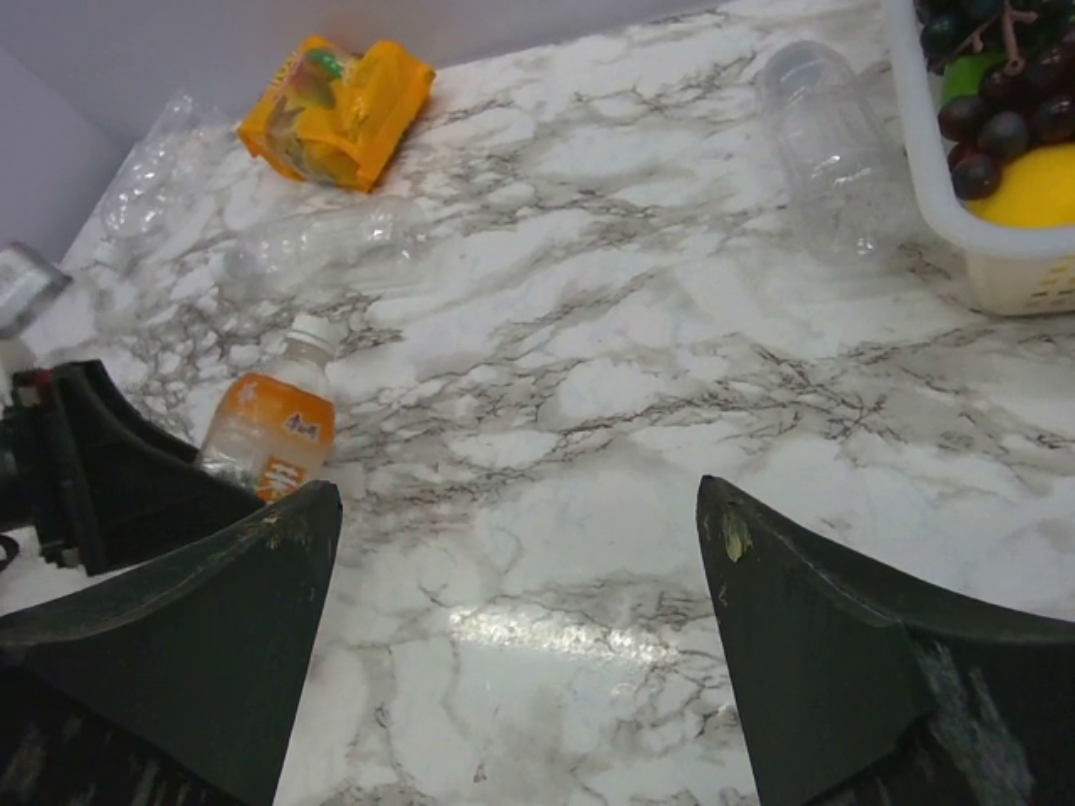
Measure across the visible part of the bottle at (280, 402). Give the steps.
True size ~ 5.9 cm
Endpoints: (236, 381), (333, 428)
Apparent size = sqrt((333 - 236)**2 + (428 - 381)**2) = 108 px
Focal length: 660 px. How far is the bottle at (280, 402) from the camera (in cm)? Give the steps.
Depth = focal length * true size / apparent size = 660 * 5.9 / 108 = 36.1 cm
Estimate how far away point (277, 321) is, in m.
0.571
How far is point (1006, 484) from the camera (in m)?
0.307
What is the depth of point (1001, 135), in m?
0.297
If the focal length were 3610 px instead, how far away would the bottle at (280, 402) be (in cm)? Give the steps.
Depth = focal length * true size / apparent size = 3610 * 5.9 / 108 = 197.2 cm
